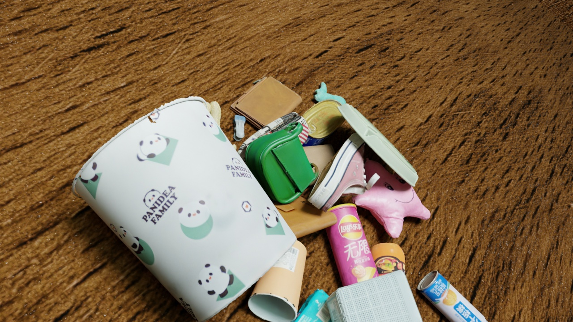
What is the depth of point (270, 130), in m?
0.768
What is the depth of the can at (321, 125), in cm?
92.2
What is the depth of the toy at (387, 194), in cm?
86.6
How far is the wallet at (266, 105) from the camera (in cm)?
89.4
